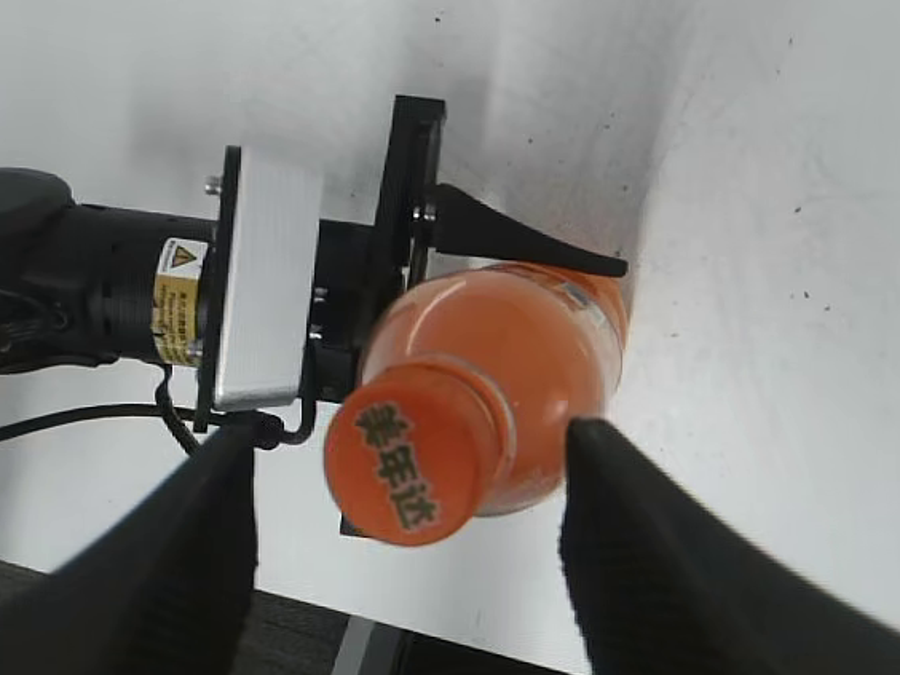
- Will moving the gripper forward by 0.3 metres overshoot the label at the fingertips? True or false?
= True.
- would the orange cap at (417, 444) travel farther from the camera or closer to it on its way to the label?
= farther
- quick one: in the image, would the orange cap at (417, 444) go down or up to get to the label?
= up
- I need the label at the orange cap at (417, 444). Do I move it left or right in the picture?
= right
